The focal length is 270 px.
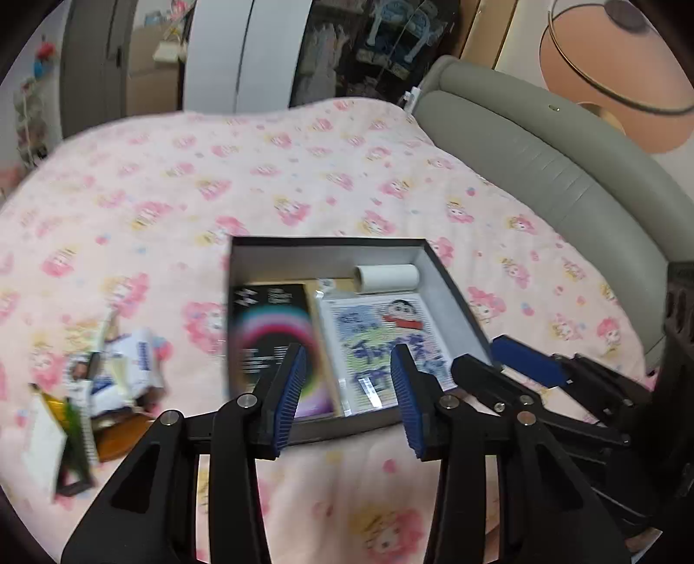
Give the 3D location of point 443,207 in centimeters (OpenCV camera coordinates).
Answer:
(24.9, -19.2, 62.2)

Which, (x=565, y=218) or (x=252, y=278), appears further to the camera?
(x=565, y=218)

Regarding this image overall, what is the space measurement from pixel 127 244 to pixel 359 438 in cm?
50.4

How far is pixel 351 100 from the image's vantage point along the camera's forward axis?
0.946 m

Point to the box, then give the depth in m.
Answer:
(451, 300), 0.360 m

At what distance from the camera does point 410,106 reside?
115.6 centimetres

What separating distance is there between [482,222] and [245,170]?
62.6 cm

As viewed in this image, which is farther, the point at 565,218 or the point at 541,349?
the point at 565,218

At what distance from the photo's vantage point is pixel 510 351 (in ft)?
0.476

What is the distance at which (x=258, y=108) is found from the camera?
1.523m

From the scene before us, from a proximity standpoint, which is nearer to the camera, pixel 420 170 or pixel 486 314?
pixel 486 314

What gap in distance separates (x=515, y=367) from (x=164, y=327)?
1.284 ft

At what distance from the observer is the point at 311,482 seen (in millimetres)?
230

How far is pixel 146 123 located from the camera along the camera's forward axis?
68.4 centimetres

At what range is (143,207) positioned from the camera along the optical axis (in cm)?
44.1

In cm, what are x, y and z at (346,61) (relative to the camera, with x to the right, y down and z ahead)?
(0.7, -160.4, 143.5)

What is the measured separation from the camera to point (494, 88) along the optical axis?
0.776m

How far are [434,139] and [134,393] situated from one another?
52.06 inches

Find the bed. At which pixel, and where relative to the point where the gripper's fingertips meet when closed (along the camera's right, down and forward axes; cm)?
(304, 174), offset (-11.0, -32.7, 53.8)
